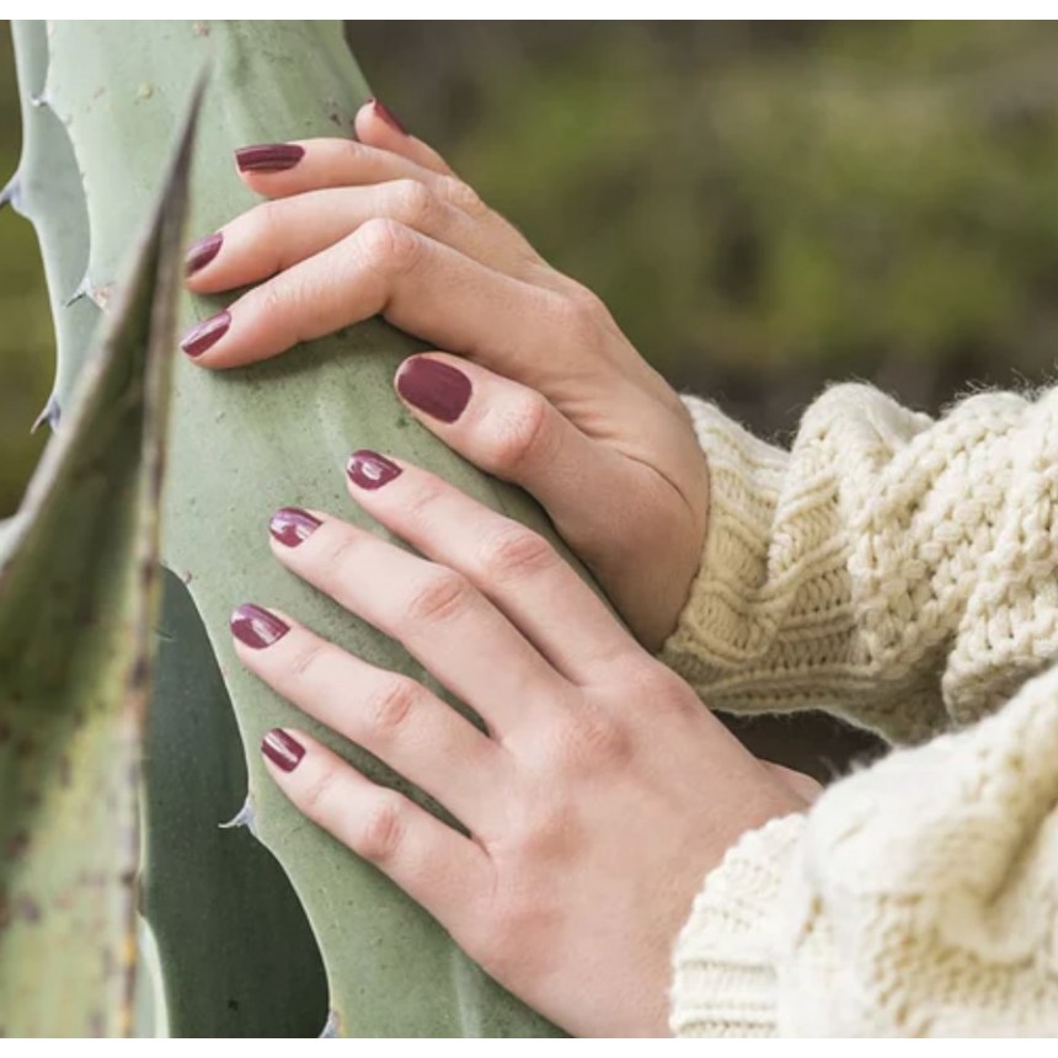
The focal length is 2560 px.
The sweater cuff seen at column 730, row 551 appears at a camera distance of 70.5 centimetres.
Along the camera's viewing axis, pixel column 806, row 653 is 72.5 centimetres out.
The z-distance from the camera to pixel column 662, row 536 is 68.4 centimetres.
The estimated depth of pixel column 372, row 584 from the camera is 61.2 centimetres.
